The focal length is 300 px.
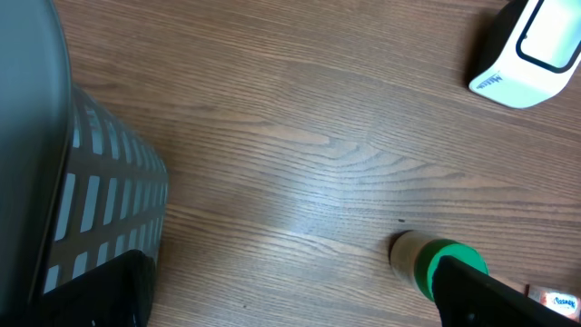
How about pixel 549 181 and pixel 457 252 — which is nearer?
pixel 457 252

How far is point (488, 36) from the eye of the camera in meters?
0.391

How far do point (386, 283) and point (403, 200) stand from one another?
4.15 inches

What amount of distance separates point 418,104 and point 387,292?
9.50 inches

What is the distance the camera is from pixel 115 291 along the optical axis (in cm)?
7.9

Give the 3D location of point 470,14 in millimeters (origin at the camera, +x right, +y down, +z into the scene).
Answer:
(249, -210, 405)

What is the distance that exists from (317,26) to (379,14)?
8.8 cm

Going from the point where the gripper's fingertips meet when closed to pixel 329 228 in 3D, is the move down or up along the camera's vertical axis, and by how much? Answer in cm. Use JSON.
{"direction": "down", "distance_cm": 4.4}

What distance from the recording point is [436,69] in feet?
1.288

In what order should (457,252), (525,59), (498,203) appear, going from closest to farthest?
(457,252), (525,59), (498,203)

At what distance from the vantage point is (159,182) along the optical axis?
294mm

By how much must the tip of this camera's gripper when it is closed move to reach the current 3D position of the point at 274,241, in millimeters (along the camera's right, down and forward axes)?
(-19, 57, 256)

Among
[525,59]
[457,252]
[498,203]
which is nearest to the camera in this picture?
[457,252]

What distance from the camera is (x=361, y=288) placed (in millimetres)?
358

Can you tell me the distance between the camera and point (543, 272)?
0.386m

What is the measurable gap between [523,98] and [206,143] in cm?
39.7

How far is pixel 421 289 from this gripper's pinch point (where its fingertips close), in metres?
0.248

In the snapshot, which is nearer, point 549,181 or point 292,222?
point 292,222

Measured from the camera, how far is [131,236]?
21.6 centimetres

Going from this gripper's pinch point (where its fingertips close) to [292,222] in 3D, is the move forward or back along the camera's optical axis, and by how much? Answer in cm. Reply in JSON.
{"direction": "forward", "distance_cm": 26.0}

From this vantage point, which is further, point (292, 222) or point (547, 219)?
point (547, 219)

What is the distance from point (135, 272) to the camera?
0.290 ft

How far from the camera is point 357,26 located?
385 millimetres

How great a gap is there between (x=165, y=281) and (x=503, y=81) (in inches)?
18.12

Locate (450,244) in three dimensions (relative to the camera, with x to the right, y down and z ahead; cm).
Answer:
(15.1, 7.6, 27.8)

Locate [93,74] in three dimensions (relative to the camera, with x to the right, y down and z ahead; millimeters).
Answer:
(-233, -106, 344)

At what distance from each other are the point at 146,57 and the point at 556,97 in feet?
1.810
